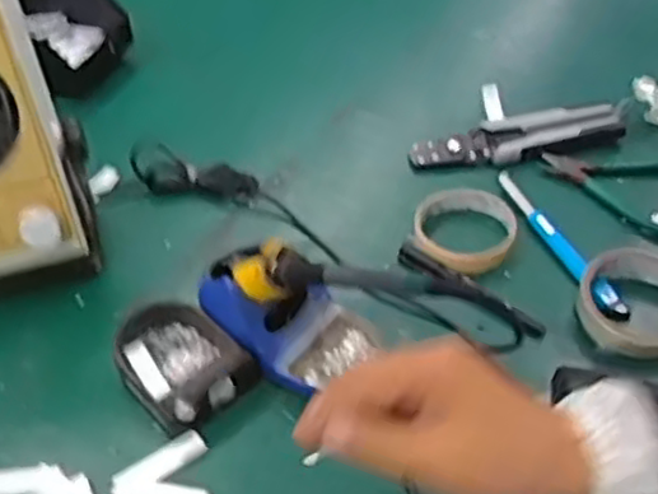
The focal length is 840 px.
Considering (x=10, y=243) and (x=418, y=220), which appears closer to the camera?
(x=10, y=243)

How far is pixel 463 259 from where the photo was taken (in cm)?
66.5

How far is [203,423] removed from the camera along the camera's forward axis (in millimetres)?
587

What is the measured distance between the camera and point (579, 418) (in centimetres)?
41.3

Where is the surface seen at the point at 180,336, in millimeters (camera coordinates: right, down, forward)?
(-113, 68, 635)

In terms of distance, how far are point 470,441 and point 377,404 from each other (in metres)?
0.047

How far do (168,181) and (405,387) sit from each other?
40.1 centimetres

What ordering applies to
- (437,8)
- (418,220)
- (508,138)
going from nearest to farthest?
1. (418,220)
2. (508,138)
3. (437,8)

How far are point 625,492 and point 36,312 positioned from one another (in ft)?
1.519

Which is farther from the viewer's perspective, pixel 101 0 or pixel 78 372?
pixel 101 0

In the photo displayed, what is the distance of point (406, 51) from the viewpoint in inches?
47.76

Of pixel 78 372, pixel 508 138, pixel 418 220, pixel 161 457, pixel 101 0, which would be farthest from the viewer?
pixel 101 0

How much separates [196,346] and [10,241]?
0.157 metres

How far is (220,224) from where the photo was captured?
0.720 meters

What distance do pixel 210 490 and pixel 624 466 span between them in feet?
0.900

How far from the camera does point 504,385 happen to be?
0.418 m

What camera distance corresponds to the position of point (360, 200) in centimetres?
74.5

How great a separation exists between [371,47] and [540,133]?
505mm

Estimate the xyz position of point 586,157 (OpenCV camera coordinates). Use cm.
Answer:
(23.2, -8.1, 75.4)

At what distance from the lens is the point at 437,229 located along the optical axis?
2.359 feet

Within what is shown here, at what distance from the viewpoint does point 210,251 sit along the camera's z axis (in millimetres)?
702

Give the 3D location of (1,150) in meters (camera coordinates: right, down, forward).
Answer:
(-0.230, -0.067, 0.590)

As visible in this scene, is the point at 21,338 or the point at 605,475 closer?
the point at 605,475
